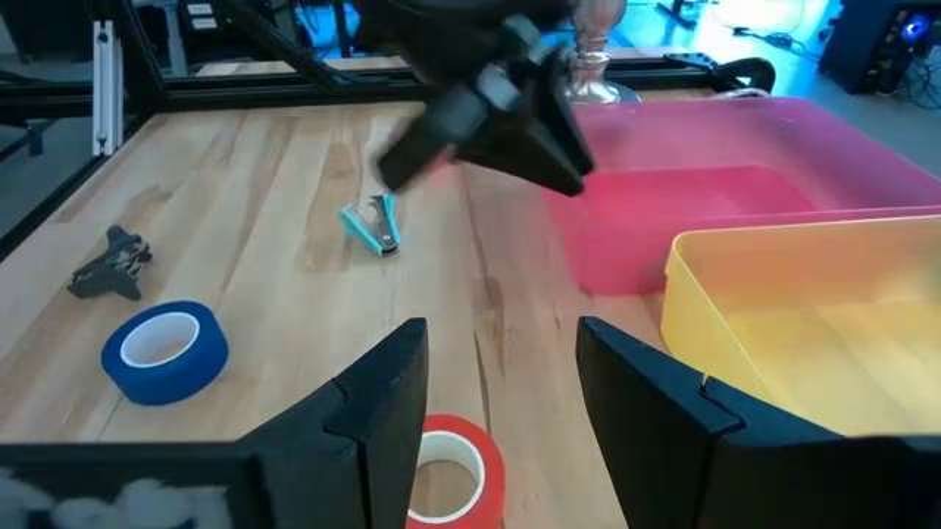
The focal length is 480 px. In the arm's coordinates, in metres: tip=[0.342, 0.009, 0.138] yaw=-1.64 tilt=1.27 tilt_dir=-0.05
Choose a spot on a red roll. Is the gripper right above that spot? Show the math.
Red roll: pixel (446, 463)
Going straight down, the gripper lands: below the image
Error right in the image ≈ -0.030 m
Error up in the image ≈ 0.055 m
Image right, in the arm's axes = (cos(yaw), sin(yaw)) = (cos(-1.64), sin(-1.64)) = (-0.069, -0.998)
Image up, in the arm's axes = (-sin(yaw), cos(yaw)) = (0.998, -0.069)
Move = error right · image right + error up · image up = -0.030 · (-0.069, -0.998) + 0.055 · (0.998, -0.069) = (0.057, 0.026) m
Target = tip + move = (0.342, 0.009) + (0.057, 0.026) = (0.399, 0.035) m
Distance to move = √(0.057² + 0.026²) = 0.063 m
Lined up (within 0.02 m)? 0.063 ≥ 0.02, so no
